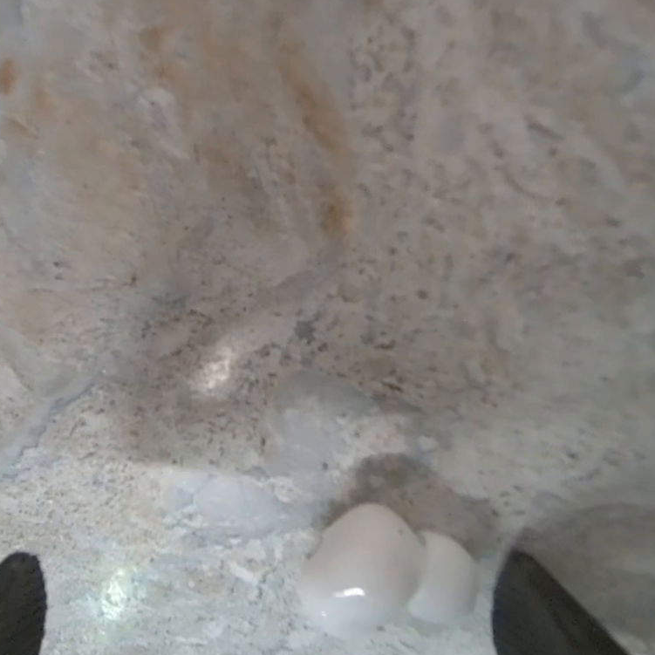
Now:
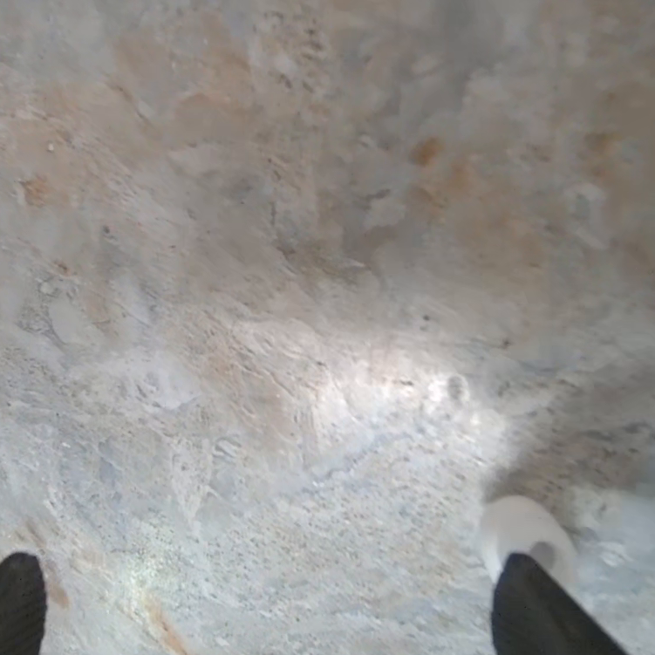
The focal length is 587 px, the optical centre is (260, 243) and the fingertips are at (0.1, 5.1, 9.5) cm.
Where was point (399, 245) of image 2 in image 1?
[11, 187]
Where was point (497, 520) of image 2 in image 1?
[178, 474]
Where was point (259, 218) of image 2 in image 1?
out of view
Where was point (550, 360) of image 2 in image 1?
[176, 291]
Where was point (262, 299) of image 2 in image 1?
out of view
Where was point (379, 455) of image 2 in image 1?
[59, 424]
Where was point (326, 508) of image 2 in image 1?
[29, 490]
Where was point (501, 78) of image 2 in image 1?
out of view
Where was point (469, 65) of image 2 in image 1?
out of view
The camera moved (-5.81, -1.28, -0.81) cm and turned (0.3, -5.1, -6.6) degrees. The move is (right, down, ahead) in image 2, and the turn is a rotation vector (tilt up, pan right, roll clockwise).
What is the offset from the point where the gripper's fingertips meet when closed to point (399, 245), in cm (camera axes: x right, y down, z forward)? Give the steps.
In image 1: (11, 187)
Lens distortion: small
Without the rotation = (11, 187) rotated by (-0.3, 5.1, 6.6) degrees = (78, 167)
Parallax in x = 78 - 399 = -321 px
Pixels from centre = 78 - 260 = -182 px
Depth = (focal length × move right - pixels from centre × move ahead) / parallax = (587 × (-5.81) - (-182) × (-0.81)) / (-321) = (-3410.47 - 147.42) / (-321) = -3557.89 / (-321) = 11.1 cm
Right of the camera = (x - centre x) × depth / focal length = (399 - 260) × 11.1 / 587 = 2.6 cm
Down from the camera = (y - centre y) × depth / focal length = (245 - 243) × 11.1 / 587 = 0.0 cm
From the fingertips = (right, down, depth) - fingertips = (2.6, 0.0, 11.1) - (0.1, 5.1, 9.5) = (2.5, -5.1, 1.6) cm
Between the fingers? no
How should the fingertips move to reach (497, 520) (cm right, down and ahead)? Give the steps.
In image 1: (178, 474)
Lens distortion: small
Without the rotation = (178, 474) rotated by (-0.3, 5.1, 6.6) degrees = (205, 467)
Parallax in x = 205 - 497 = -292 px
Pixels from centre = 205 - 260 = -55 px
Depth = (focal length × move right - pixels from centre × move ahead) / parallax = (587 × (-5.81) - (-55) × (-0.81)) / (-292) = (-3410.47 - 44.55) / (-292) = -3455.02 / (-292) = 11.8 cm
Right of the camera ≈ 4.8 cm
Down from the camera ≈ 5.2 cm
From the fingertips = (right, down, depth) - fingertips = (4.8, 5.2, 11.8) - (0.1, 5.1, 9.5) = (4.7, 0.1, 2.3) cm
Between the fingers? no
